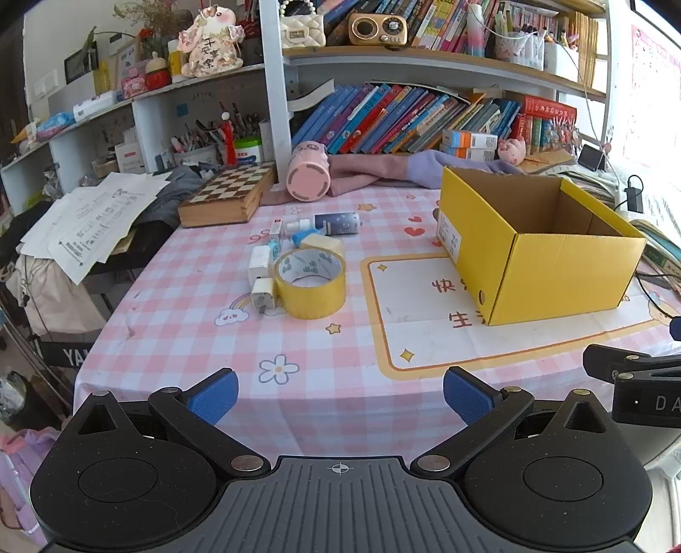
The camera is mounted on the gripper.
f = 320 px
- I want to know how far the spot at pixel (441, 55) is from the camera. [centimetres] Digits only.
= 57.1
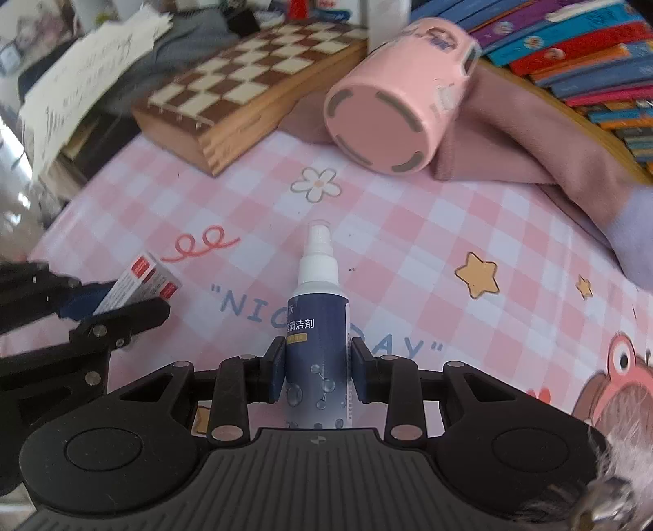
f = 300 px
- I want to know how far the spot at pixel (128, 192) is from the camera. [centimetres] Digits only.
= 25.6
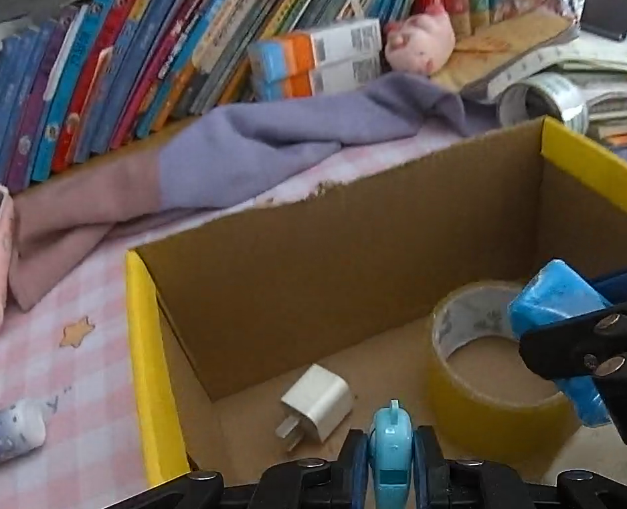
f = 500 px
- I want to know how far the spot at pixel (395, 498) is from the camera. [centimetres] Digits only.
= 12.3
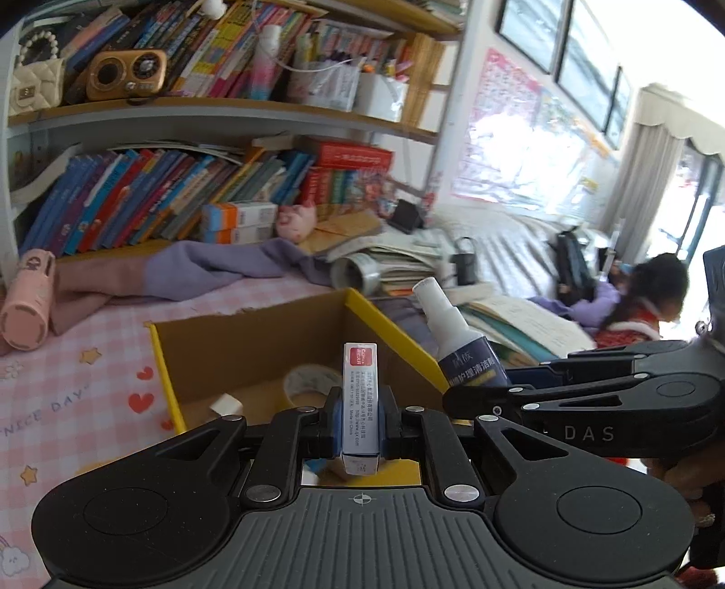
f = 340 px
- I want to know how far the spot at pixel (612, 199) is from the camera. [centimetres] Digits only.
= 265.6
